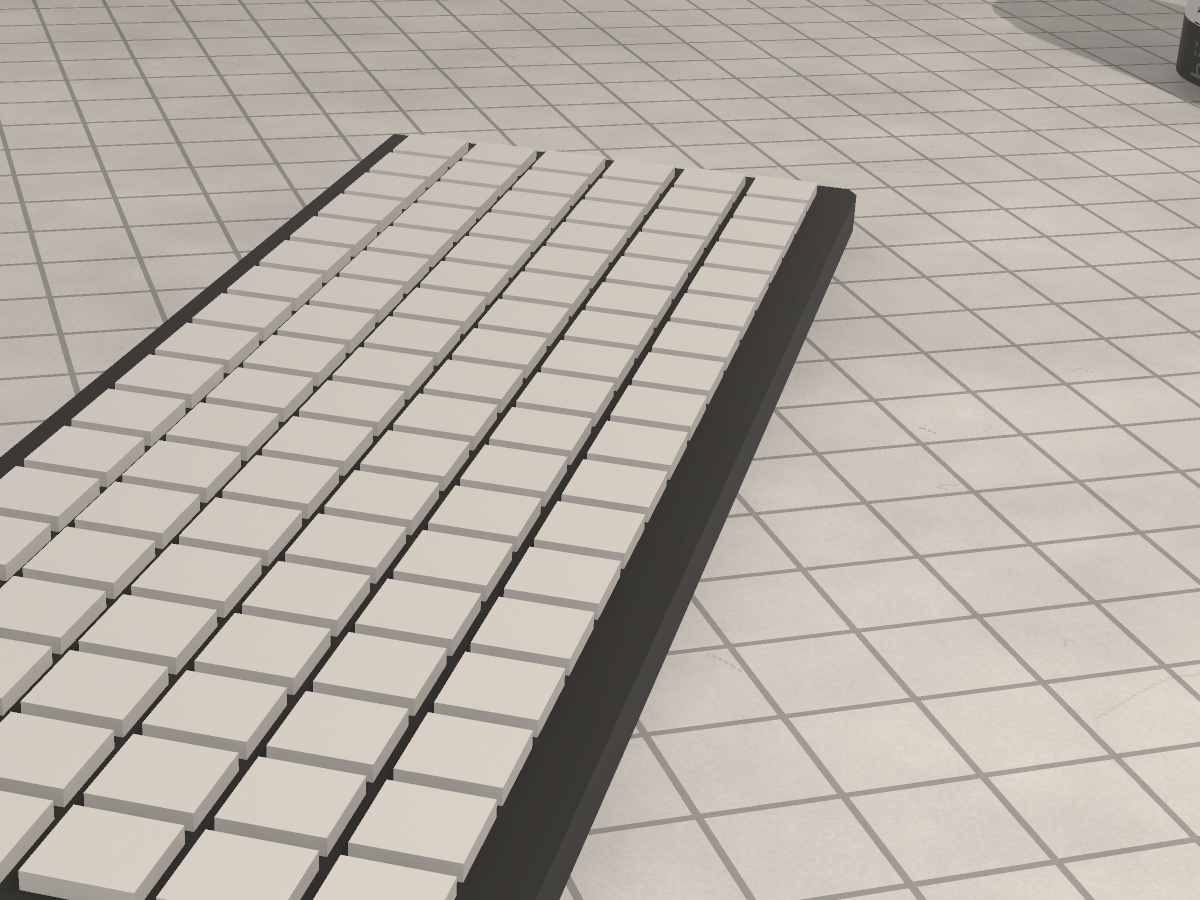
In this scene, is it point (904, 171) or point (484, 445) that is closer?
point (484, 445)

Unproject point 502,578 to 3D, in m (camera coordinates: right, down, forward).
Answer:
(-0.016, 0.022, 0.370)

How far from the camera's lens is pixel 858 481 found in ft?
1.467

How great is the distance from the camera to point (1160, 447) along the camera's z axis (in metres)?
0.471

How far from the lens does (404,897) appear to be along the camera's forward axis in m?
0.282

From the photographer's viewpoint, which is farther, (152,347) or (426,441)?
(152,347)

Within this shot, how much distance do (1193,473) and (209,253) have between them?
24.6 centimetres

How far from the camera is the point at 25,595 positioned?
35.0 cm

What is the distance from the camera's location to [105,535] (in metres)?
0.370

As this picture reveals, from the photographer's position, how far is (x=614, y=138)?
26.10 inches

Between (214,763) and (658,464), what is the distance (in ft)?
0.415

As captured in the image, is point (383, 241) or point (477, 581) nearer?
point (477, 581)

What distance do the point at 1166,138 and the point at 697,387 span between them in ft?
1.019

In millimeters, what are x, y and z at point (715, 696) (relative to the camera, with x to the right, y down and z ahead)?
(19, 41, 366)

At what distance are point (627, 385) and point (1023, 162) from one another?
0.839 ft

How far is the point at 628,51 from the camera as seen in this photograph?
76.1 centimetres

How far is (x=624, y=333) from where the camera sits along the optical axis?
46.9cm
